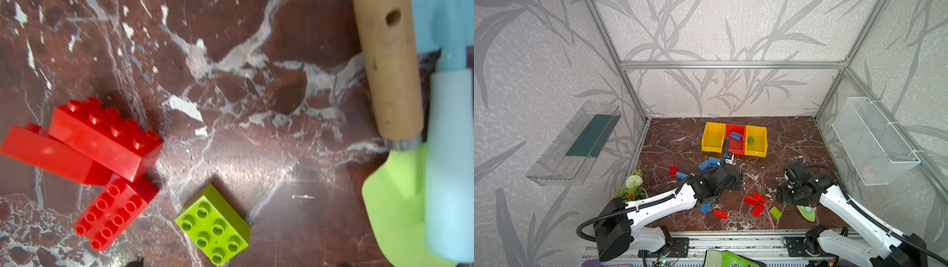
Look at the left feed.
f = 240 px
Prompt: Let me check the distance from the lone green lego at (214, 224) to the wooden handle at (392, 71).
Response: Around 13.8 cm

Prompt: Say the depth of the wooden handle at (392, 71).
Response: Around 11.9 cm

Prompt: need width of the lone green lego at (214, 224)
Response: Around 4.9 cm

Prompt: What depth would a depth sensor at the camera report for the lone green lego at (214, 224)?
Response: Around 16.8 cm

